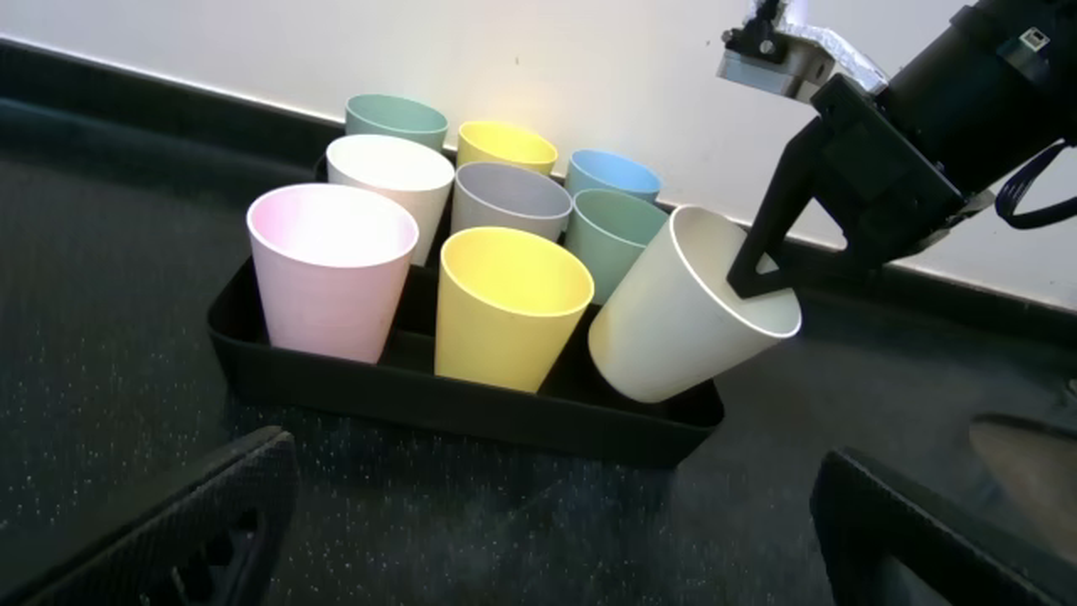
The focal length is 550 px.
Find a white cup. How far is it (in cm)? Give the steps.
Position in the image: (675, 329)
Endpoints: (638, 260), (727, 370)
Apparent span = √((727 - 638)² + (370 - 260)²) = 141 px
Physical span ≈ 7.2 cm
Depth = focal length × physical span / apparent span = 550 × 7.2 / 141 = 28.1 cm
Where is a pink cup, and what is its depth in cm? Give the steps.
Position in the image: (334, 236)
Endpoints: (309, 350), (340, 185)
Apparent span = √((340 - 309)² + (350 - 185)²) = 168 px
Physical span ≈ 9.1 cm
Depth = focal length × physical span / apparent span = 550 × 9.1 / 168 = 29.8 cm
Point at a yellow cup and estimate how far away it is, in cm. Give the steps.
Position in the image: (517, 285)
Endpoints: (496, 384), (524, 233)
Apparent span = √((524 - 496)² + (384 - 233)²) = 154 px
Physical span ≈ 8.9 cm
Depth = focal length × physical span / apparent span = 550 × 8.9 / 154 = 31.8 cm
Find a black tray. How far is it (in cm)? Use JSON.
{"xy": [578, 419], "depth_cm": 29.8}
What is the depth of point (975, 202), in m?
0.20
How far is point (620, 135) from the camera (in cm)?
57.8
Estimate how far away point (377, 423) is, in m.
0.30
